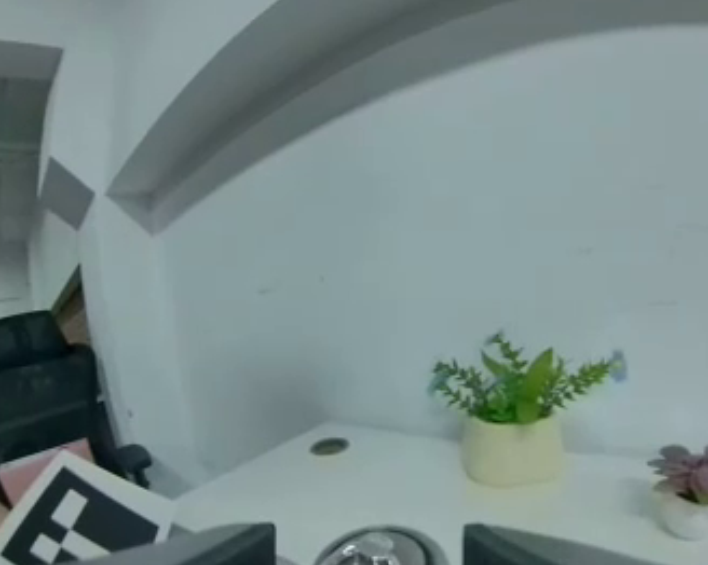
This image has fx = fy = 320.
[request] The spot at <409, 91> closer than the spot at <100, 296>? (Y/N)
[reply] Y
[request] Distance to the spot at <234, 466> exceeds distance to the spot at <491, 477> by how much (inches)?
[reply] 21.2 inches
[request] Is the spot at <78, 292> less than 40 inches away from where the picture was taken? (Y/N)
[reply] N
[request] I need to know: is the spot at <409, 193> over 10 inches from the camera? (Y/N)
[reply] Y
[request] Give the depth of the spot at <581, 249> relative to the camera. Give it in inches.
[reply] 14.7 inches
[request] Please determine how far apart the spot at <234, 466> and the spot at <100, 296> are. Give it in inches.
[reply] 27.4 inches
